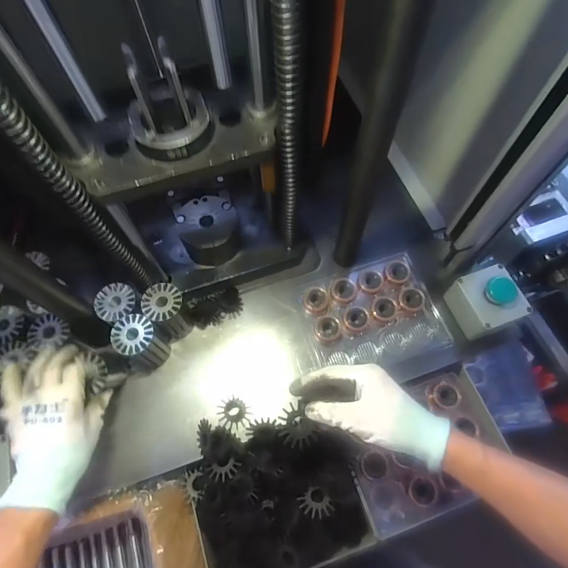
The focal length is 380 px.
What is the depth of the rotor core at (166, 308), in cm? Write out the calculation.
Edge pixels: (147, 288), (191, 332)
True size ≈ 8.6 cm
Apparent size = √((191 - 147)² + (332 - 288)²) = 62 px
Depth = focal length × true size / apparent size = 380 × 8.6 / 62 = 52.7 cm
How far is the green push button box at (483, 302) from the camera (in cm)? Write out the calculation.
Edge pixels: (453, 317), (517, 284)
True size ≈ 10.0 cm
Apparent size = √((517 - 453)² + (317 - 284)²) = 72 px
Depth = focal length × true size / apparent size = 380 × 10.0 / 72 = 52.8 cm
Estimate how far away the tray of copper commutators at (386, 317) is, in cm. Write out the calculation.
Edge pixels: (297, 357), (455, 357)
True size ≈ 23.1 cm
Apparent size = 455 - 297 = 158 px
Depth = focal length × true size / apparent size = 380 × 23.1 / 158 = 55.6 cm
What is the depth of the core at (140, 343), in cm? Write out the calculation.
Edge pixels: (120, 318), (158, 368)
True size ≈ 8.5 cm
Apparent size = √((158 - 120)² + (368 - 318)²) = 63 px
Depth = focal length × true size / apparent size = 380 × 8.5 / 63 = 51.3 cm
